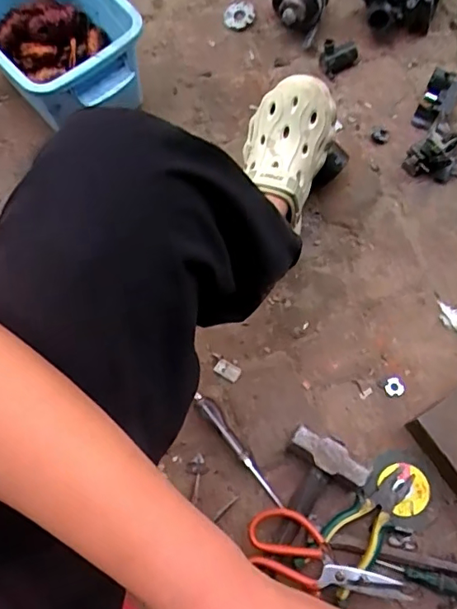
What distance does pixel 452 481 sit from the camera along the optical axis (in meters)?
0.642

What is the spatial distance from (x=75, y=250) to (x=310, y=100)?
0.441 meters

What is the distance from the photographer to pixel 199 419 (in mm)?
728

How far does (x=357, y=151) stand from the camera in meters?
0.827

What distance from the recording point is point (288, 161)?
681 mm

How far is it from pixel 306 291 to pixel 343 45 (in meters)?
0.389

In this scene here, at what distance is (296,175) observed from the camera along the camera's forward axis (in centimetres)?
68.2

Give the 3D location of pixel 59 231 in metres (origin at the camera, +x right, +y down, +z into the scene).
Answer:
(-0.099, -0.043, 0.319)

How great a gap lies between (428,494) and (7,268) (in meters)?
0.597

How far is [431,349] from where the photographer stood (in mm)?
751

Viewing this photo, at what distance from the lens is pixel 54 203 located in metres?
0.321

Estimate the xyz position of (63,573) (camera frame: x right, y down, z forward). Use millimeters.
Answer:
(-112, 185, 357)

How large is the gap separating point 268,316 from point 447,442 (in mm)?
295

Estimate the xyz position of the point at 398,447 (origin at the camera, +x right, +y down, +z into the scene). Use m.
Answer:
(0.231, 0.194, 0.706)

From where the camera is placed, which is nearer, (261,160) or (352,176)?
(261,160)

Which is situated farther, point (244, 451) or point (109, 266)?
point (244, 451)

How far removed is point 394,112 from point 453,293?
30.1 centimetres

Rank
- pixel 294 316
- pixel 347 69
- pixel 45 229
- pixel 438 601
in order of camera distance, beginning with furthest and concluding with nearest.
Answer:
1. pixel 347 69
2. pixel 294 316
3. pixel 438 601
4. pixel 45 229

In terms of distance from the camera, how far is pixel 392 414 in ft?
2.371

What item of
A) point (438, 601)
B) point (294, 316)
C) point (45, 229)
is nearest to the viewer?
point (45, 229)

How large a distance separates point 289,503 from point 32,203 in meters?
0.517

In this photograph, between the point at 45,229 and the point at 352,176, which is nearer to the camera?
the point at 45,229

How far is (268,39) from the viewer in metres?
0.908
